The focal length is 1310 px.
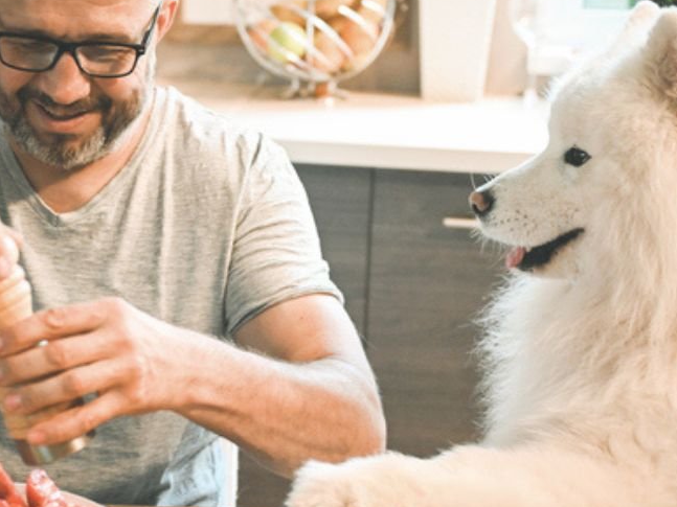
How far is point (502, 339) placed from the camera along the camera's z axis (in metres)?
1.65

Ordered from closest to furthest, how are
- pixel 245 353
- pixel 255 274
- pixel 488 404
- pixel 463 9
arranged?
1. pixel 245 353
2. pixel 255 274
3. pixel 488 404
4. pixel 463 9

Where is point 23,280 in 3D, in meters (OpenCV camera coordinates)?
(-0.25, 0.02, 1.03)

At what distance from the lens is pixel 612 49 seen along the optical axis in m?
1.48

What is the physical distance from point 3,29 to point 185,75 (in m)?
1.52

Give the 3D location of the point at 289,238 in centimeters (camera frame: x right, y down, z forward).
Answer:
(-6, -2, 162)

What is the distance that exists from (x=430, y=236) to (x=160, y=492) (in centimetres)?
93

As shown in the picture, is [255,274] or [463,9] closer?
[255,274]

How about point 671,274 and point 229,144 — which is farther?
point 229,144

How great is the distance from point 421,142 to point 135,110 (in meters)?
0.86

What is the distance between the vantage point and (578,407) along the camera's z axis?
4.60ft

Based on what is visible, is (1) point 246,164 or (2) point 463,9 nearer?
(1) point 246,164

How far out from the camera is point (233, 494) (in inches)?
70.5

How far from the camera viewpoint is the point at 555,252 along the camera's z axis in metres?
1.48

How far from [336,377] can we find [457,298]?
1023 millimetres

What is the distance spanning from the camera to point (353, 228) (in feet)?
7.73

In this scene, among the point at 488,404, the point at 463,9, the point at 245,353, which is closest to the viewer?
the point at 245,353

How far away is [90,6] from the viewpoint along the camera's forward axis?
1443 mm

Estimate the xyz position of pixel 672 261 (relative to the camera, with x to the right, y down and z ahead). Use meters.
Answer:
(0.33, 0.01, 1.35)

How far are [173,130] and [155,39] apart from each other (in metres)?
0.15

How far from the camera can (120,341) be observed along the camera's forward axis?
1111mm

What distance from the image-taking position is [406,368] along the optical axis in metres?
2.42

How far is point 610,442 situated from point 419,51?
1.68 metres
